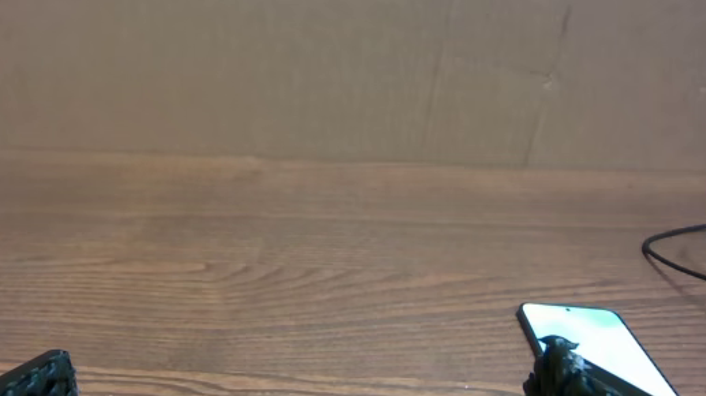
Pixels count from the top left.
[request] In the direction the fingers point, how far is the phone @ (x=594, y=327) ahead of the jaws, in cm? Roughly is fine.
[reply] about 19 cm
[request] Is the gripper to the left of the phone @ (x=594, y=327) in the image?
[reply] yes
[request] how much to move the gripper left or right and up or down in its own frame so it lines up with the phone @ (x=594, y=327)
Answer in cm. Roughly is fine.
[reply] right by 23 cm, then down by 15 cm
